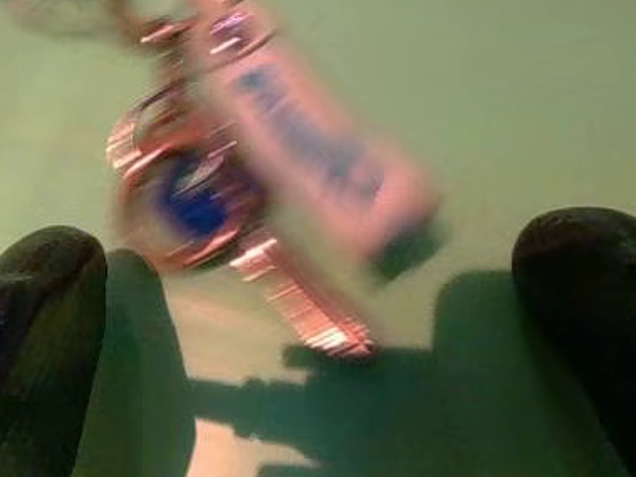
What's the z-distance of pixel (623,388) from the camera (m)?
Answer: Around 0.084m.
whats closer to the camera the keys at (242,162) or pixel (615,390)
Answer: Should be pixel (615,390).
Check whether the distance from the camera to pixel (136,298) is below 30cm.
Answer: yes
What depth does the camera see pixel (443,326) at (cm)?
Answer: The camera is 10.9cm from pixel (443,326).
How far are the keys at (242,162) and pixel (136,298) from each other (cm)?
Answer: About 2.9cm apart.
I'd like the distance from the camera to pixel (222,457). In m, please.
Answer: 0.103m.
